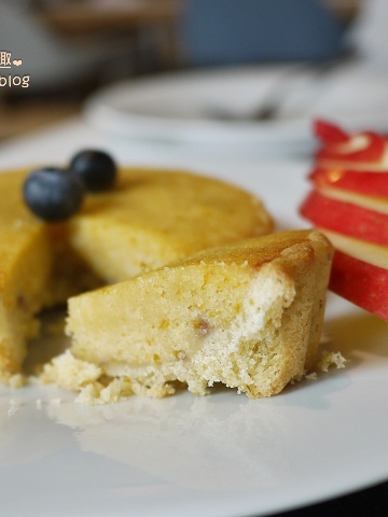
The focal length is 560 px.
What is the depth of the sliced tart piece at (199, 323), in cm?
11.2
